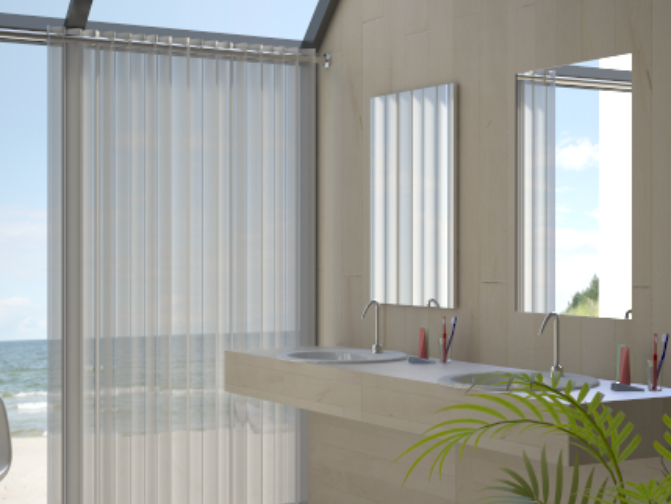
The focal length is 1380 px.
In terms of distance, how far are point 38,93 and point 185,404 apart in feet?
34.4

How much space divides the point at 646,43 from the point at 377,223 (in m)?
1.79

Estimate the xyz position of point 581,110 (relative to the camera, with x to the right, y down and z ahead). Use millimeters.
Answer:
(836, -483, 4659)

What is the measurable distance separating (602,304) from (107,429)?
2.30 m

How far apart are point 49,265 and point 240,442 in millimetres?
1133

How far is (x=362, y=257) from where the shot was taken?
6015 millimetres

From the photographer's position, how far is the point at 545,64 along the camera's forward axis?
4834 millimetres

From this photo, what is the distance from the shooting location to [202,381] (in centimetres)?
601

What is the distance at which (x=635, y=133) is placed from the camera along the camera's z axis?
440cm

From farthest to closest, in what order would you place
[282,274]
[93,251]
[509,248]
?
[282,274] → [93,251] → [509,248]

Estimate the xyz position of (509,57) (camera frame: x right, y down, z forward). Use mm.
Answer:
(636, -714, 5031)

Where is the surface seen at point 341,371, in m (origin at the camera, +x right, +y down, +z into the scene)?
(0.03, 0.43, 5.05)

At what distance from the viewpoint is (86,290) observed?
5.81 meters

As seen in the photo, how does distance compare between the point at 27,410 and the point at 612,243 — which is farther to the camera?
the point at 27,410

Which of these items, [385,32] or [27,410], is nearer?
[385,32]

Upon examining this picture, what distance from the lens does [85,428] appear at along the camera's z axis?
19.1ft

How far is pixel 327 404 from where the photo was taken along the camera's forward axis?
16.9 ft

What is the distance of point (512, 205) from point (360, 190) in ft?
3.77

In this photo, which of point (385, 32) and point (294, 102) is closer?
point (385, 32)

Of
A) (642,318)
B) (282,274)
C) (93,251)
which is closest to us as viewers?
(642,318)

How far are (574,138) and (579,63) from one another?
0.26 metres

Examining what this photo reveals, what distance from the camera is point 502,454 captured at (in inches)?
190

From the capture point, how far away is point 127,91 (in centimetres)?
585
